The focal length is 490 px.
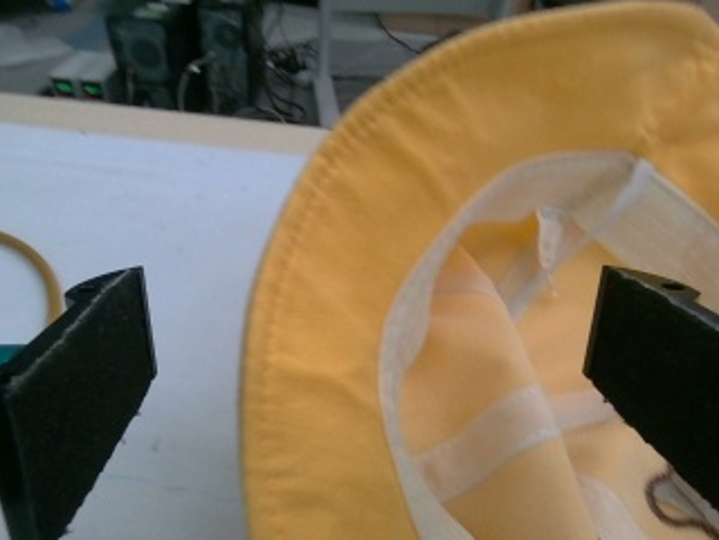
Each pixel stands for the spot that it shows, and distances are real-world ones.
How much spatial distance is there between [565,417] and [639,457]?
0.99 inches

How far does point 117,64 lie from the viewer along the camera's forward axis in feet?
4.315

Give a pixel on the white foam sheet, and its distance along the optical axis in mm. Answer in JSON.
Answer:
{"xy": [64, 178], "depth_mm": 264}

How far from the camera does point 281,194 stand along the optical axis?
0.273 meters

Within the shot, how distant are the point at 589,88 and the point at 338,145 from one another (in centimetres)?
8.7

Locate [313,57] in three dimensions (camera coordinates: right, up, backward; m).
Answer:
(-0.183, 0.836, -1.907)

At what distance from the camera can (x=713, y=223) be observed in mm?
178

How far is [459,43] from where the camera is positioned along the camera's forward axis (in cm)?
11.0

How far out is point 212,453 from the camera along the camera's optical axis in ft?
0.540

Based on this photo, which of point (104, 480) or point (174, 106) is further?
point (174, 106)

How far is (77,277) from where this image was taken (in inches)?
8.40

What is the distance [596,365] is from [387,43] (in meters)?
2.376

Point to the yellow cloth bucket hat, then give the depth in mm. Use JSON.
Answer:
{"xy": [470, 203], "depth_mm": 133}

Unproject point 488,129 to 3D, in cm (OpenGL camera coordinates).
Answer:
(3.3, 3.6, -12.8)

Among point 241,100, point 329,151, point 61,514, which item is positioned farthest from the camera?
point 241,100

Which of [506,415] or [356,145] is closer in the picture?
[356,145]

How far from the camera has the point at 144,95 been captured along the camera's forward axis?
137.9cm

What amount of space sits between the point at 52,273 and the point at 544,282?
0.213m

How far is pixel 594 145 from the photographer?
0.536ft
